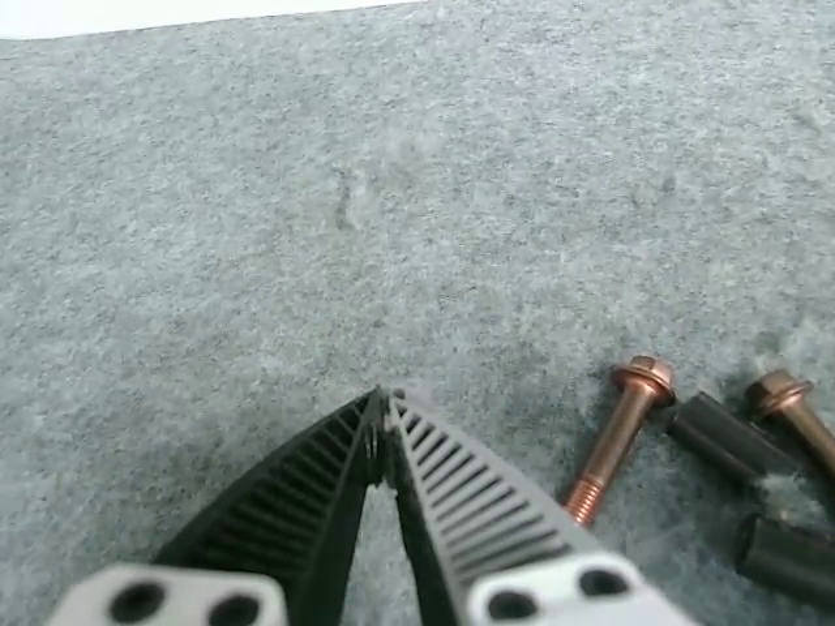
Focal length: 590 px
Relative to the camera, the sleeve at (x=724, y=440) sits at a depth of 17.1 cm.
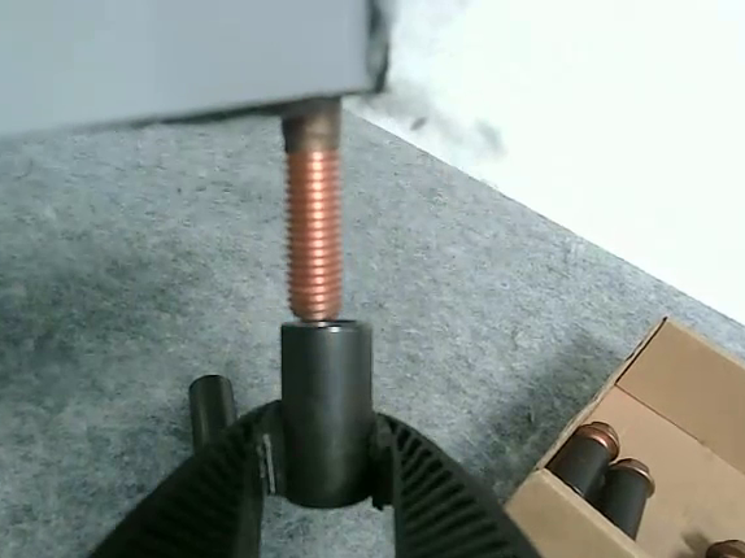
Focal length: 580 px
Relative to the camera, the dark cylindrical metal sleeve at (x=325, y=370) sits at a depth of 10.5 cm.
